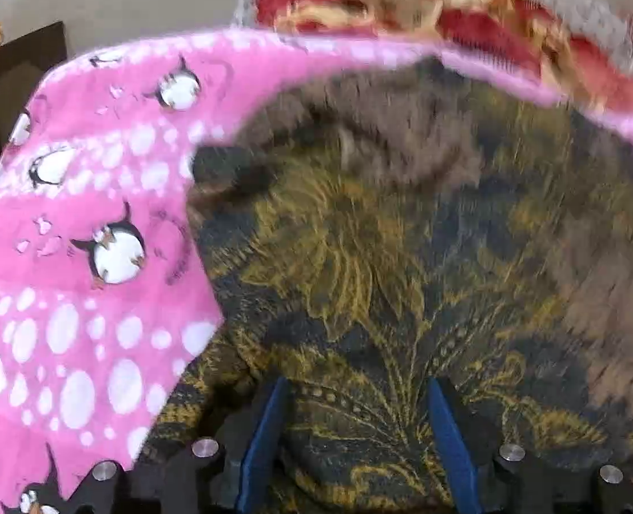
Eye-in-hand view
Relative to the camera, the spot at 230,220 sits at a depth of 15 centimetres.
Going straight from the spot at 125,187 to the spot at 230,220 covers 9 centimetres.
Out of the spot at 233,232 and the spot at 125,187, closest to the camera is the spot at 233,232.
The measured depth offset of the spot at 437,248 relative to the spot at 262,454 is 7 centimetres.
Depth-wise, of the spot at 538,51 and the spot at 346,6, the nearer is the spot at 346,6.
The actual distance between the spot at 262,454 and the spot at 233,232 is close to 9 centimetres.
